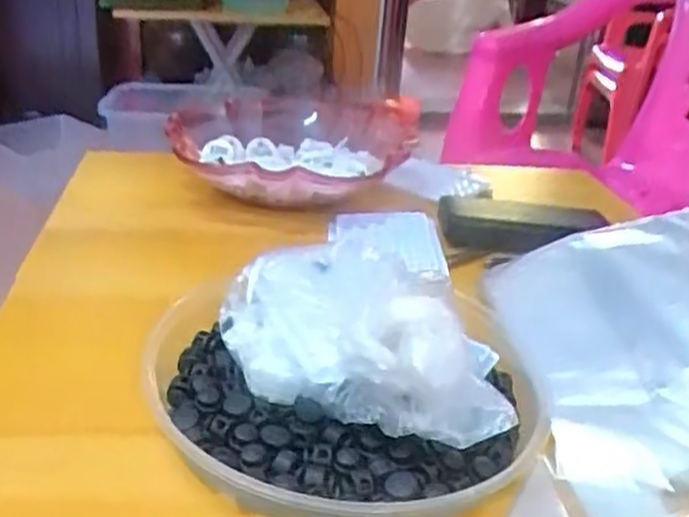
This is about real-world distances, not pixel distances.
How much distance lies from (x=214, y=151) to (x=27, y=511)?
1.424ft

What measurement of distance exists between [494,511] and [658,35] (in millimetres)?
2453

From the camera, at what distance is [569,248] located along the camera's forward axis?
577 millimetres

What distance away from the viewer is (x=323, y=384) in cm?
39.3

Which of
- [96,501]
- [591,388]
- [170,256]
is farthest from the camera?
[170,256]

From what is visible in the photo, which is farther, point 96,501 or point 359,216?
point 359,216

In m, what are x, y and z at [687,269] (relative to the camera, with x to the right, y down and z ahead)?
(0.244, 0.008, 0.532)

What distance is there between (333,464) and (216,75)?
1.883 m

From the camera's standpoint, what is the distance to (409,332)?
1.212ft

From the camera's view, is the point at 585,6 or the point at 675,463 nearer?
the point at 675,463

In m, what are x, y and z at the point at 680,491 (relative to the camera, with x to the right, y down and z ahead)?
(0.183, 0.127, 0.407)

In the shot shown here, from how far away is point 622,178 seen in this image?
1368 millimetres

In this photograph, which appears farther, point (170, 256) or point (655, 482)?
point (170, 256)

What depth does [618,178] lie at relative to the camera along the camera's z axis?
4.458 ft

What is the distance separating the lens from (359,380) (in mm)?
383

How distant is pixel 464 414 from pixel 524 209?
1.158 ft

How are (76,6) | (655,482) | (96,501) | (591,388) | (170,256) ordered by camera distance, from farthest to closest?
(76,6) → (170,256) → (591,388) → (655,482) → (96,501)

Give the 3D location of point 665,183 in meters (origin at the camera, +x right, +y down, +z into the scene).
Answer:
(0.595, -0.140, 1.386)

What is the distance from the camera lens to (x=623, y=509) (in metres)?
0.404

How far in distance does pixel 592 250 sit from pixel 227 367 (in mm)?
293

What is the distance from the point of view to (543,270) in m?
0.566

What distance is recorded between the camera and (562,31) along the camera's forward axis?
1374 millimetres

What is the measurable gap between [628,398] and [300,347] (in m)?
0.206
